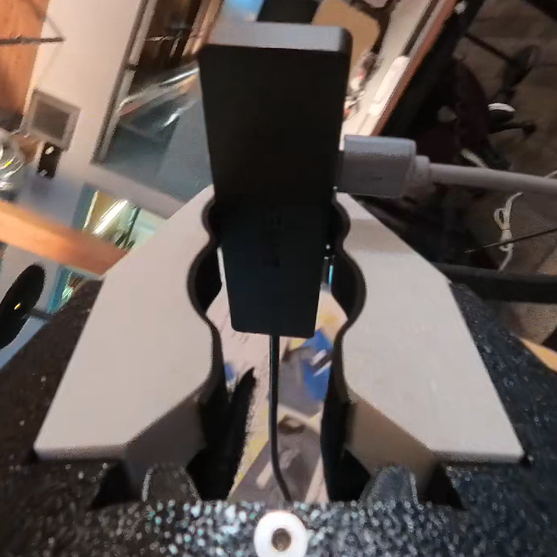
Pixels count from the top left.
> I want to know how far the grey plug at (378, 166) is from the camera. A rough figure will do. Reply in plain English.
The depth of the grey plug at (378, 166) is 4 inches.
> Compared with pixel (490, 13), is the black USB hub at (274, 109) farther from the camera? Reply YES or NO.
NO
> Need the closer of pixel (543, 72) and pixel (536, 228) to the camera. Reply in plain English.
Between pixel (543, 72) and pixel (536, 228), the one that comes first in depth is pixel (536, 228).
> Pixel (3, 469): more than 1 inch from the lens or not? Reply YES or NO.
YES
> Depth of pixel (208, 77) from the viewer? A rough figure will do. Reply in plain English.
The camera's distance to pixel (208, 77) comes out to 3 inches.
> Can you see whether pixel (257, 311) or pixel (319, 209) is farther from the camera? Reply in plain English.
Between pixel (257, 311) and pixel (319, 209), the one lying at greater depth is pixel (257, 311).
